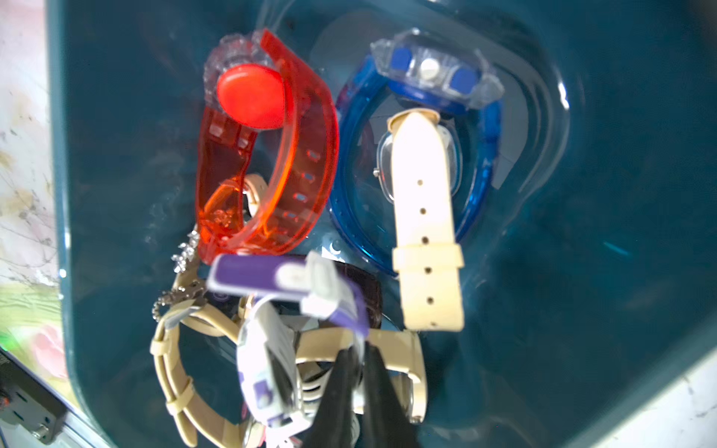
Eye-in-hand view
pixel (119,85) vs pixel (650,394), which is further away
A) pixel (650,394)
B) pixel (119,85)
B) pixel (119,85)
pixel (145,163) further than 4 centimeters from cam
A) No
B) Yes
B) Yes
Measure how much further back pixel (146,383) is relative to pixel (306,169).
A) 6.4 centimeters
B) 3.3 centimeters
C) 12.5 centimeters
A) 6.4 centimeters
How far away from the viewer does pixel (546,348) sit?
A) 4.1 centimeters
B) 7.6 centimeters
C) 14.1 centimeters
B) 7.6 centimeters
What's the z-distance of pixel (627,234) from the camera?
A) 28.5 centimeters
B) 13.9 centimeters
C) 6.8 centimeters
D) 3.3 centimeters
C) 6.8 centimeters
